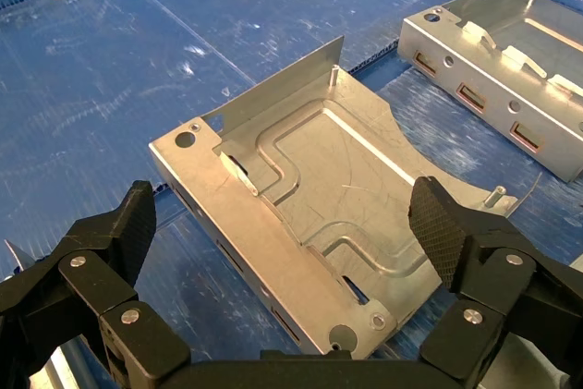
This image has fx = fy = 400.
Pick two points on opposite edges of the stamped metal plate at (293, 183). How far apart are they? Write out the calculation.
Physical span ~ 11.2 cm
Edges: (246, 92), (427, 296)
Span in the image = sqrt((427 - 246)**2 + (296 - 92)**2) = 273 px
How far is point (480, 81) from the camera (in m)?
0.191
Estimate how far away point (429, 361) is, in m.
0.071
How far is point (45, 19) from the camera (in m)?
0.290
